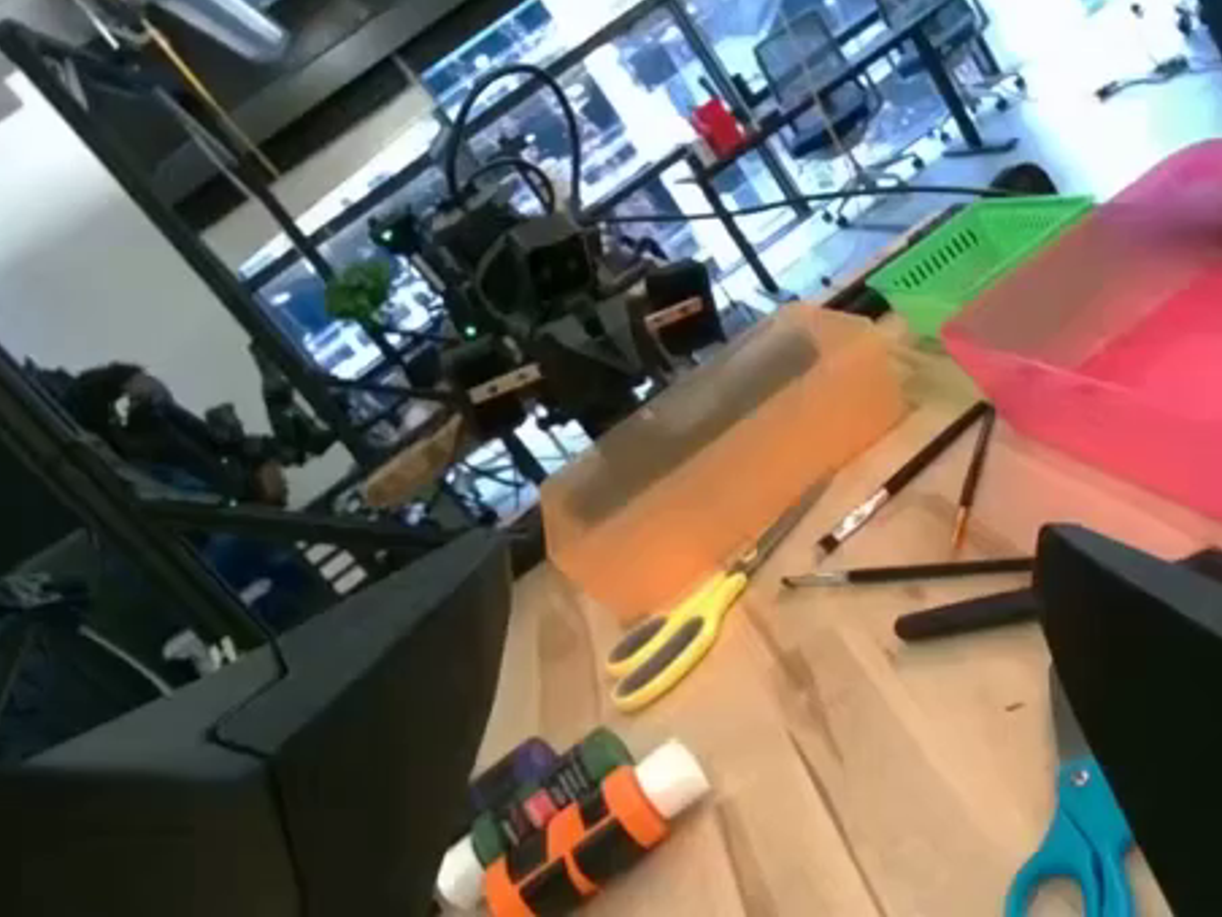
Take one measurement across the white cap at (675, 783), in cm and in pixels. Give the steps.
True size ~ 2.7 cm
Edge pixels: (652, 752), (690, 804)
Size in pixels = sqrt((690 - 652)**2 + (804 - 752)**2) = 64 px
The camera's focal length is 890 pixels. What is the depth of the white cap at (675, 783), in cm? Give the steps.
Depth = focal length * true size / size in pixels = 890 * 2.7 / 64 = 37.5 cm
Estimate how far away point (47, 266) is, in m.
3.371
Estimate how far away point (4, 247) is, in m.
3.351
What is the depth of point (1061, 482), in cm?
41.9
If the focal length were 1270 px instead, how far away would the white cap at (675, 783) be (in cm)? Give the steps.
Depth = focal length * true size / size in pixels = 1270 * 2.7 / 64 = 53.6 cm
